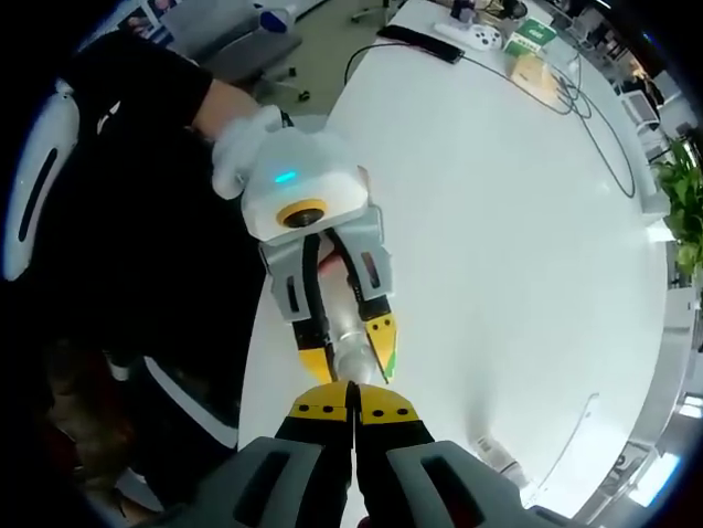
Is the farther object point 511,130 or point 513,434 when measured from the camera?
point 511,130

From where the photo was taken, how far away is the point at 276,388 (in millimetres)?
222

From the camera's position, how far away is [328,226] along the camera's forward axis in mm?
161

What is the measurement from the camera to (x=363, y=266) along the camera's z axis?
6.46 inches

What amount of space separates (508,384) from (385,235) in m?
0.24

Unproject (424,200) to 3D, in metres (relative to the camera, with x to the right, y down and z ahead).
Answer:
(0.080, -0.071, 0.245)

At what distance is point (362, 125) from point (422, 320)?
0.793 ft

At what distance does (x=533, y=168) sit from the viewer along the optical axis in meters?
0.25

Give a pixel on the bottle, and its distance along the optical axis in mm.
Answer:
[352,358], 164 mm

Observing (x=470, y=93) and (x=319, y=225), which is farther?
(x=470, y=93)

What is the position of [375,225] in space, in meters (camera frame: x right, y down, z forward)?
(0.017, -0.027, 0.165)

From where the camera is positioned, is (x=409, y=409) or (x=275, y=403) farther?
(x=275, y=403)

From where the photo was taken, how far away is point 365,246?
0.543 feet

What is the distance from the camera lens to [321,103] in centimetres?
109.5

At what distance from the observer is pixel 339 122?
0.847ft

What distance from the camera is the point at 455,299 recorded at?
0.761ft

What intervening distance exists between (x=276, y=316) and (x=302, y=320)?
0.268 ft

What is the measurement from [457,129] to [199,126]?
372mm
